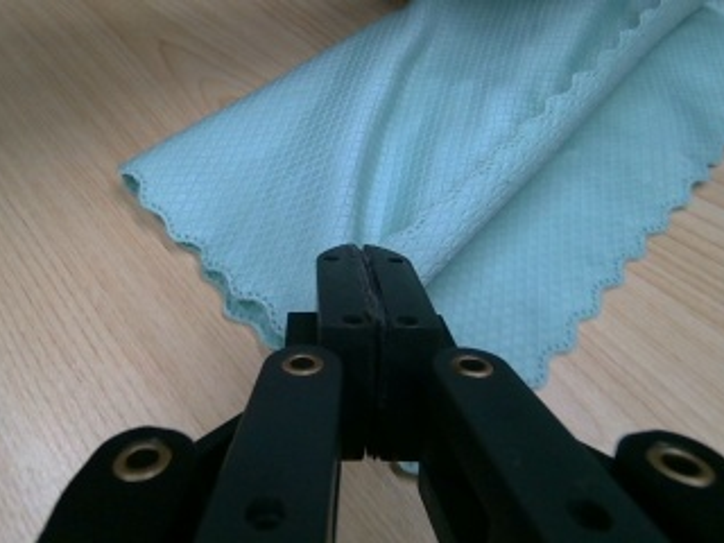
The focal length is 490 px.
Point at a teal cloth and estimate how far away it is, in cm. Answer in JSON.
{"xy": [494, 139], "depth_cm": 16.4}
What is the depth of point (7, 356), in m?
0.12
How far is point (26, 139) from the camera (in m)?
0.17
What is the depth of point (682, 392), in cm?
11.7
